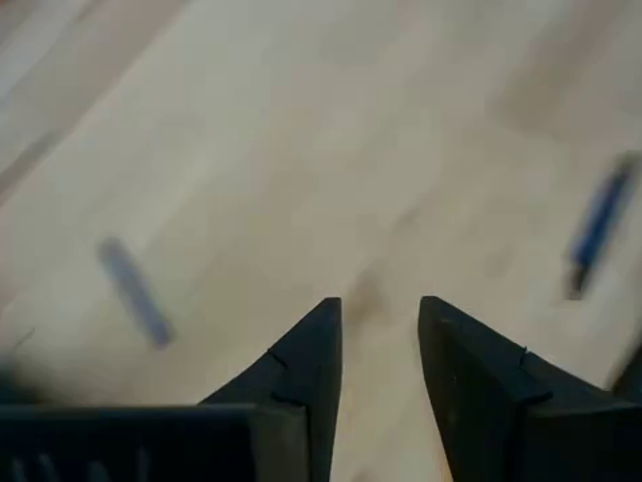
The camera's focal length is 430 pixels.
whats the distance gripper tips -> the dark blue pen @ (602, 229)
35.6 cm
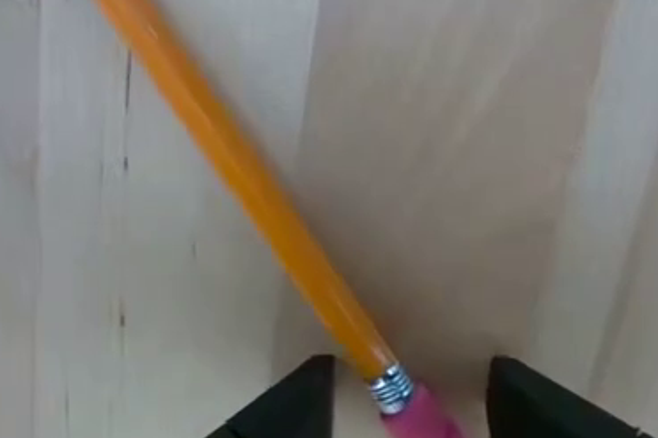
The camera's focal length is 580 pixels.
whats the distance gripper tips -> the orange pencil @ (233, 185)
5.0 cm
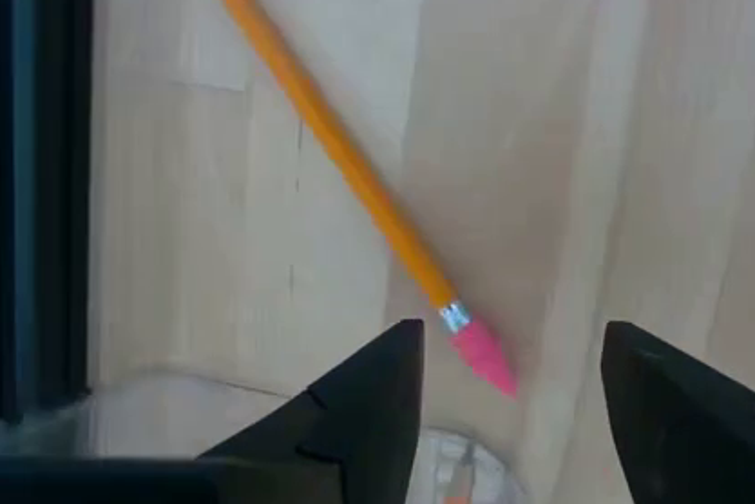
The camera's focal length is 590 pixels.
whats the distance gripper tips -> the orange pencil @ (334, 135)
8.9 cm
